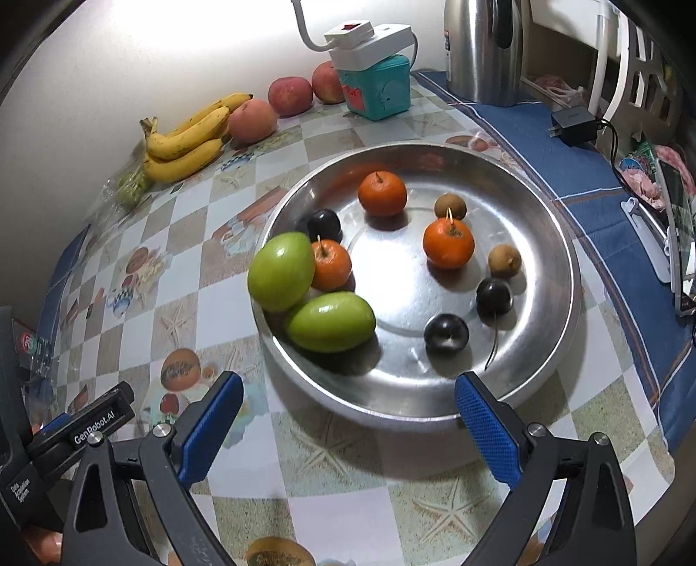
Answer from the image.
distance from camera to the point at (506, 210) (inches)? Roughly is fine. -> 7 inches
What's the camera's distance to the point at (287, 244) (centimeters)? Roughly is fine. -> 15 centimeters
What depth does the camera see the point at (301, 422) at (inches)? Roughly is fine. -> 6 inches
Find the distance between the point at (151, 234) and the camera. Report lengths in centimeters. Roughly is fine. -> 30 centimeters
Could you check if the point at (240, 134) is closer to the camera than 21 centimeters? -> No
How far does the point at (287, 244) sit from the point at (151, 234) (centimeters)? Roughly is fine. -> 29 centimeters
